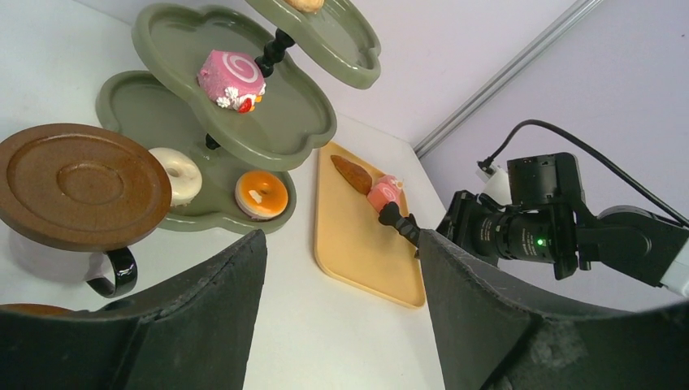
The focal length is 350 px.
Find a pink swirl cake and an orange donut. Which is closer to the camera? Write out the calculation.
Pink swirl cake: at (231, 77), depth ≈ 33.0 cm
Orange donut: at (262, 197), depth ≈ 44.9 cm
Depths: 33.0 < 44.9
Closer: pink swirl cake
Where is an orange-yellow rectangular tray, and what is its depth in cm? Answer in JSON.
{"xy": [365, 253], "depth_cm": 56.7}
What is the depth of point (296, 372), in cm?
37.0
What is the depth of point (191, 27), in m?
0.385
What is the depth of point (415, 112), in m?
0.908
